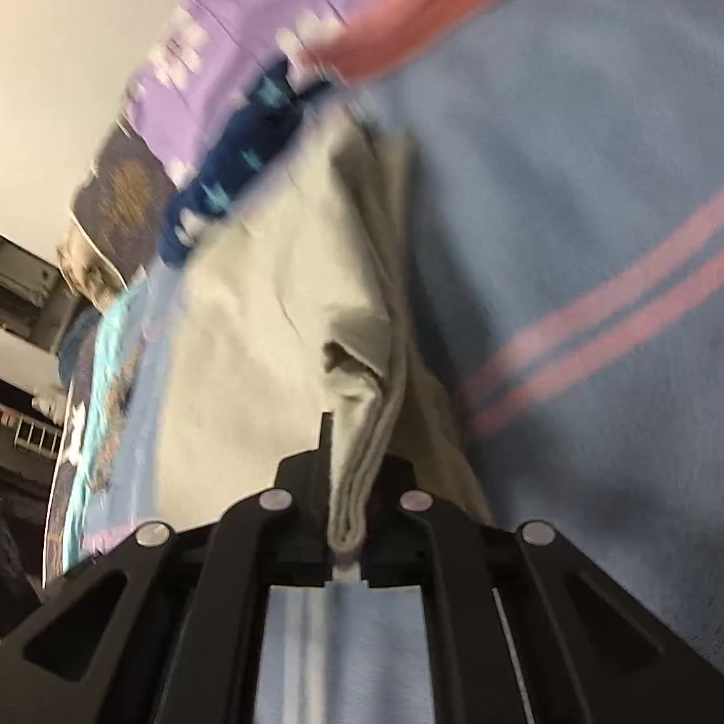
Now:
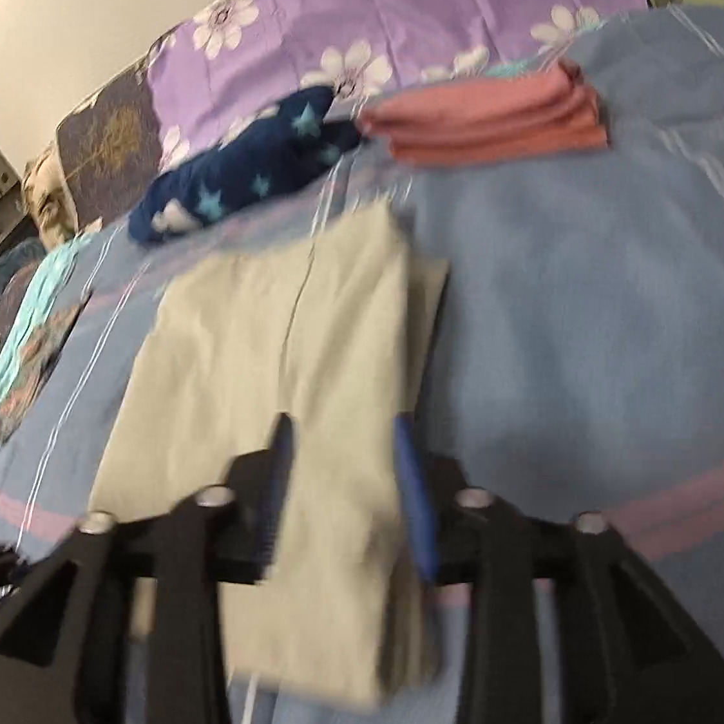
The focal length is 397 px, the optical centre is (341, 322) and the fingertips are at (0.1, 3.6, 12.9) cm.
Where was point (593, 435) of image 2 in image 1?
[576, 188]
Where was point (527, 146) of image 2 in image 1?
[454, 19]
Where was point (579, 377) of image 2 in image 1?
[546, 154]
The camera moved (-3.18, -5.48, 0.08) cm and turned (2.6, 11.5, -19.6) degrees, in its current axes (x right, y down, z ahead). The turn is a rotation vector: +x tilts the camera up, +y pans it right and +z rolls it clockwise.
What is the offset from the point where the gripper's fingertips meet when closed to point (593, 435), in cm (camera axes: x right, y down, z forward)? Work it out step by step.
Same point in image 1: (576, 188)
Lens distortion: too large to triangulate
Depth ≈ 12.6 cm
Right of the camera ≈ 9.7 cm
Down from the camera ≈ 4.3 cm
From the fingertips = (right, down, depth) - fingertips = (9.7, 4.3, 12.6) - (0.1, 3.6, 12.9) = (9.6, 0.7, -0.3) cm
Would closing now pinch that exact spot? no
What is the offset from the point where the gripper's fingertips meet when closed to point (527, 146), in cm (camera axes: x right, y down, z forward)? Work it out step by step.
Same point in image 1: (454, 19)
Lens distortion: too large to triangulate
Depth ≈ 25.9 cm
Right of the camera ≈ 14.3 cm
Down from the camera ≈ -13.6 cm
From the fingertips = (right, down, depth) - fingertips = (14.3, -13.6, 25.9) - (0.1, 3.6, 12.9) = (14.2, -17.2, 13.0) cm
Would closing now pinch that exact spot? no
